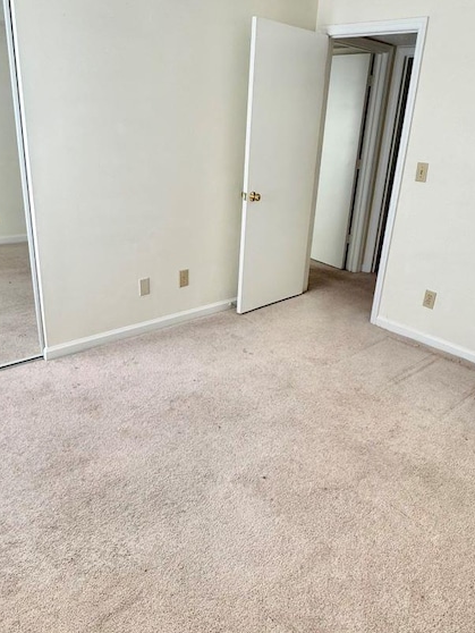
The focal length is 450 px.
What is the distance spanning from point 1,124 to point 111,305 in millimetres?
1161

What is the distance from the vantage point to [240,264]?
3.23 m

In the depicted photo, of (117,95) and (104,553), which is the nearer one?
(104,553)

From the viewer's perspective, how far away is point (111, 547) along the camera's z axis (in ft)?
5.39

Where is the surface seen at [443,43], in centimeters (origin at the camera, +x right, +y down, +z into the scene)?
(124, -164, 249)

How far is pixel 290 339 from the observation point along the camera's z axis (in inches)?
120

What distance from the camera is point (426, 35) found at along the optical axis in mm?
2538

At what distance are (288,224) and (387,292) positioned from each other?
886 mm

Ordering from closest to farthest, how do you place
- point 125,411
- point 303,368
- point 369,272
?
point 125,411 < point 303,368 < point 369,272

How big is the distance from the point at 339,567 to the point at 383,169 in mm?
3421

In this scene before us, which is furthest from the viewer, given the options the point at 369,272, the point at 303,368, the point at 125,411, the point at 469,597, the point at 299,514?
the point at 369,272

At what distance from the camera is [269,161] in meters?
3.04

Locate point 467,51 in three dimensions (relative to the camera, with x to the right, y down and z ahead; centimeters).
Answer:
(134, -154, 241)

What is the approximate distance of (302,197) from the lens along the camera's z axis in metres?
3.40

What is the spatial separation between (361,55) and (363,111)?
1.58 ft

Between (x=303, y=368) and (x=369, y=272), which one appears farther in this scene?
(x=369, y=272)

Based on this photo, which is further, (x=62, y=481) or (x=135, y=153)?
(x=135, y=153)

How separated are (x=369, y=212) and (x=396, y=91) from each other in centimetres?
110

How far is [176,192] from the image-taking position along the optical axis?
2841 millimetres

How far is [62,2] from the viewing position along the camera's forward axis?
6.81 ft

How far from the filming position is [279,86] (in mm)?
2865

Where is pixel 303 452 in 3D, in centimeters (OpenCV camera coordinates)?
(30, 59, 207)

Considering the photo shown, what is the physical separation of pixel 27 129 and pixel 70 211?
1.49ft
